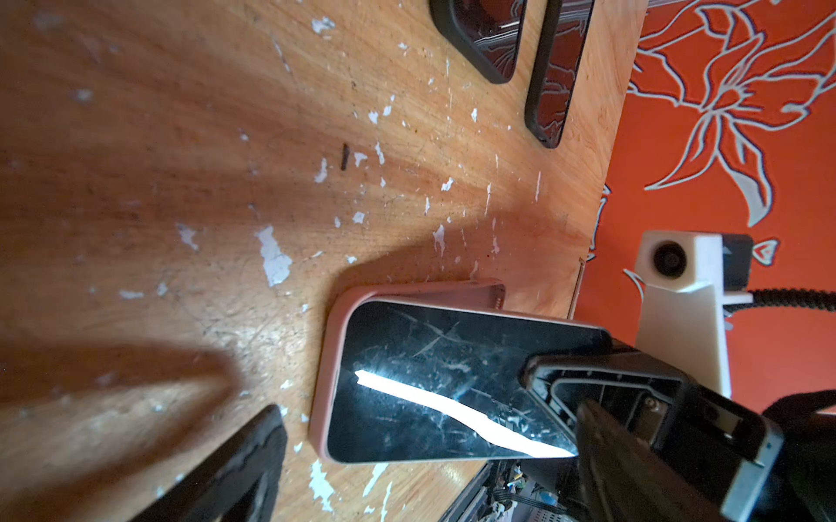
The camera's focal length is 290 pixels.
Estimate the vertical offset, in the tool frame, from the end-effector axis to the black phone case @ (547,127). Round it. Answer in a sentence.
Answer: You need 6 cm up.
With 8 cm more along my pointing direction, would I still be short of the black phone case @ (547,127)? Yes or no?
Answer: Yes.
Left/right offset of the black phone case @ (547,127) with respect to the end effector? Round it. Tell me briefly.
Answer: Approximately 11 cm right.
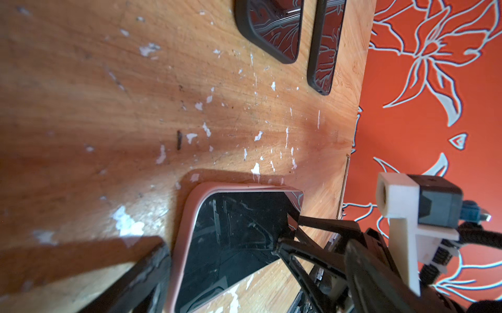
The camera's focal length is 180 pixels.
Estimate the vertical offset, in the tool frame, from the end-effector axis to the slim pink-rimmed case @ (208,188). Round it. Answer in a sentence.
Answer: You need 2 cm up.
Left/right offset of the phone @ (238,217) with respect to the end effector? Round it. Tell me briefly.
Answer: Approximately 1 cm left.
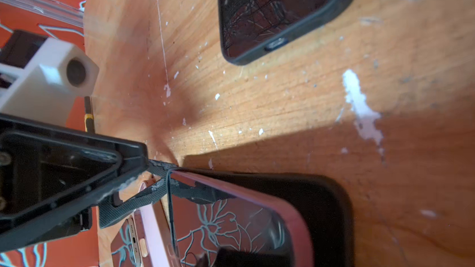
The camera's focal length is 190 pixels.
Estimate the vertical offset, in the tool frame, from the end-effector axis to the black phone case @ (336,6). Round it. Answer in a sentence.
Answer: You need 10 cm up.
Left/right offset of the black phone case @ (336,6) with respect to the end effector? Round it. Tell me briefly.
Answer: Approximately 3 cm right.
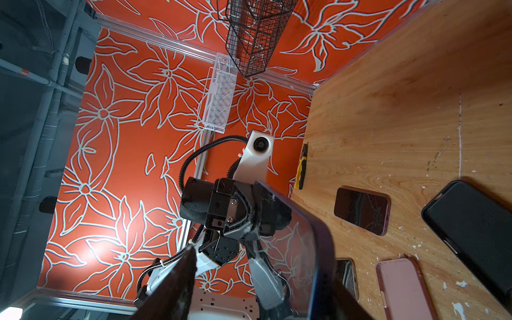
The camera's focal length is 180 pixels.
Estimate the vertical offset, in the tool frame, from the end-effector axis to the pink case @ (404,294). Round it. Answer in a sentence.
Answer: You need 22 cm down.
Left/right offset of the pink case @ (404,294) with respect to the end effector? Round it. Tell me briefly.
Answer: Approximately 24 cm right.
